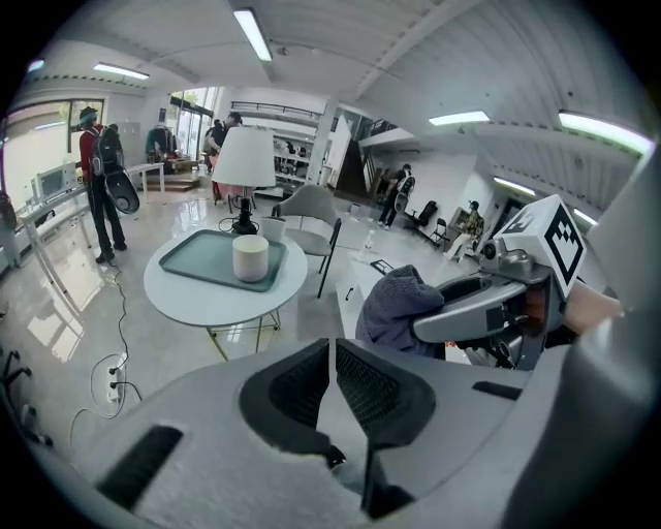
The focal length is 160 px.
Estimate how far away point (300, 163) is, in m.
3.035
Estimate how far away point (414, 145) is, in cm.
400.6
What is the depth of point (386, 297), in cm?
12.8
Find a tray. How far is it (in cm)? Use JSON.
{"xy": [192, 258], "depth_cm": 36.3}
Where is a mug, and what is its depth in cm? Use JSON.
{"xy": [249, 258], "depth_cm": 32.5}
